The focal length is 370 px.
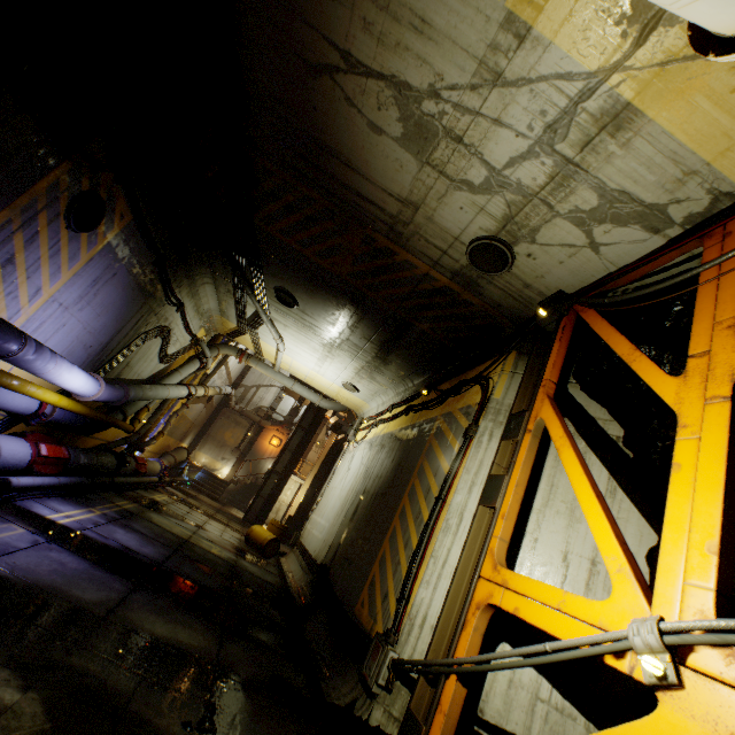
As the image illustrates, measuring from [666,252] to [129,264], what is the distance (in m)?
10.4

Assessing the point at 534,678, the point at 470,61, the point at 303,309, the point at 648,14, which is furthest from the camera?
the point at 303,309

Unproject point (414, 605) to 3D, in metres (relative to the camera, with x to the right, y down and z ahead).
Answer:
(0.69, 3.53, 5.45)

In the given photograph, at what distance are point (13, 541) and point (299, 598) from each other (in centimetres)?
700

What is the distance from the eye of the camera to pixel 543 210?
5.29 meters

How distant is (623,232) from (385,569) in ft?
22.1

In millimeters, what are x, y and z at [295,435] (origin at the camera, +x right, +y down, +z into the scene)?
(-4422, 4210, 22641)

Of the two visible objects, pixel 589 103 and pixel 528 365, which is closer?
pixel 589 103

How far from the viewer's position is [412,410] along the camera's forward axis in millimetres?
10703

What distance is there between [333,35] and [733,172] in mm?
4895

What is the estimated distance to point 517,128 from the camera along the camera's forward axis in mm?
4559

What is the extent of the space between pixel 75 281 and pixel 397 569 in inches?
333

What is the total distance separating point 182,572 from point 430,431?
19.6ft

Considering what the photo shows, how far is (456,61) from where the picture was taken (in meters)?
4.27

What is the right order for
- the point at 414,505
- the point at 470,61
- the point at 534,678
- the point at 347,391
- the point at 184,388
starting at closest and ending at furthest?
the point at 470,61
the point at 534,678
the point at 414,505
the point at 184,388
the point at 347,391

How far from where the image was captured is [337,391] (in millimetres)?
17031

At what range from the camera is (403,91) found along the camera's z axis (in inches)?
189

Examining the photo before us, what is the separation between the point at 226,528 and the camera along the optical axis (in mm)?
15023

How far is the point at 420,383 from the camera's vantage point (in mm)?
11562

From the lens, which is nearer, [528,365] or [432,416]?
[528,365]

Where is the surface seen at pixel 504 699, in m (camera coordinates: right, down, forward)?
(1.68, 4.07, 4.50)

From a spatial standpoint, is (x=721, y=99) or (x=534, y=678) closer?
(x=721, y=99)

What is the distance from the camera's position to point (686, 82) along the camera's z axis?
356 centimetres
